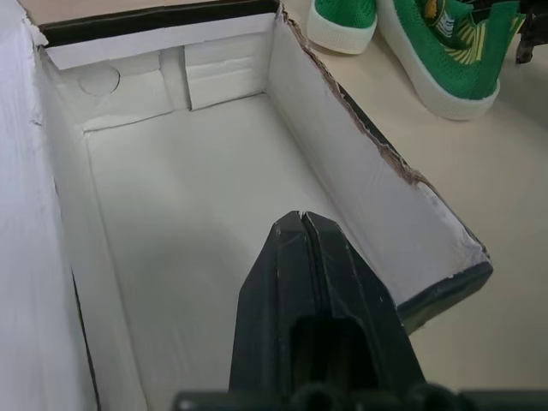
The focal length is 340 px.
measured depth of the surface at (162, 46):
6.6 inches.
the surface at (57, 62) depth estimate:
5.9 inches.
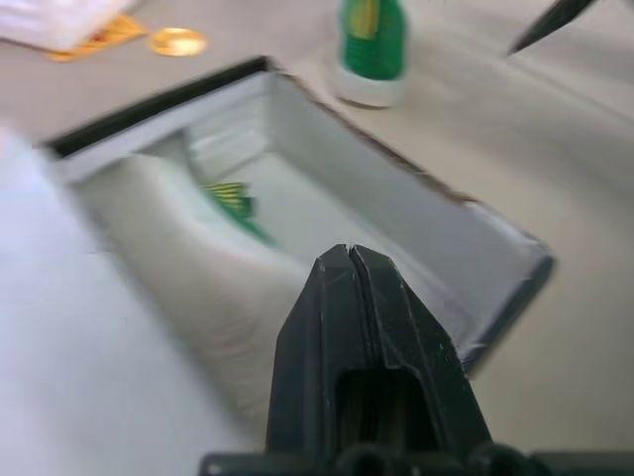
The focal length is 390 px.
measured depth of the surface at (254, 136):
8.7 inches.
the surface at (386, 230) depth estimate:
7.5 inches.
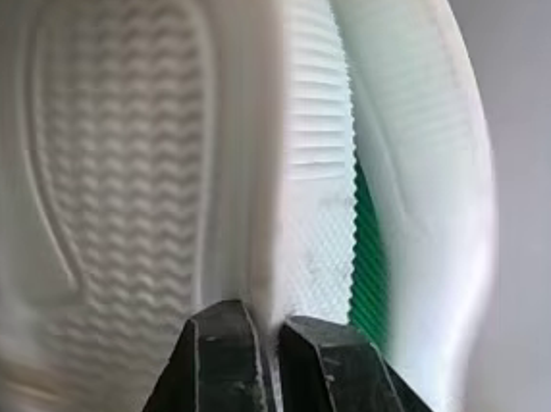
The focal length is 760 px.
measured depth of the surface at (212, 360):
3.0 inches.
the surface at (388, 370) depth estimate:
3.2 inches.
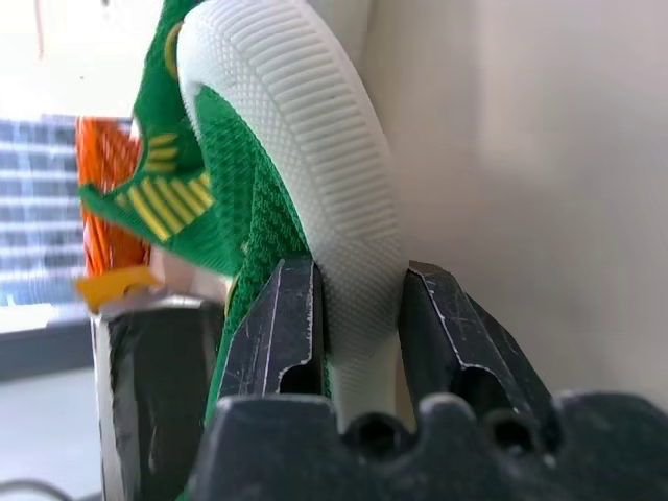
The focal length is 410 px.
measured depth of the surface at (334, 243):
3.2 inches.
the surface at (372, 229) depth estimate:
3.1 inches.
